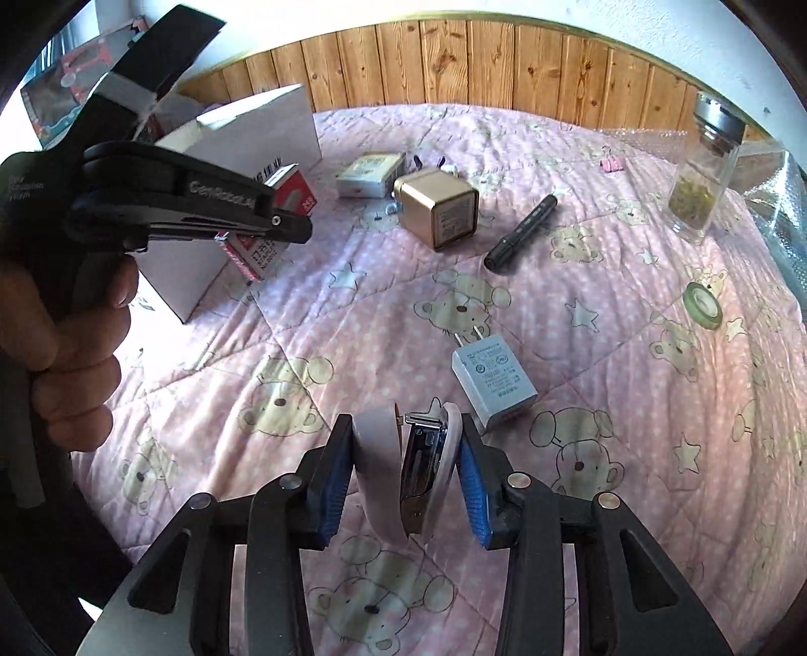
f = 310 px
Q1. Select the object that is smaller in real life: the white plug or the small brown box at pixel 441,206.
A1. white plug

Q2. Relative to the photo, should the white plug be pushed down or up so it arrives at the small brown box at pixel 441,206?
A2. up

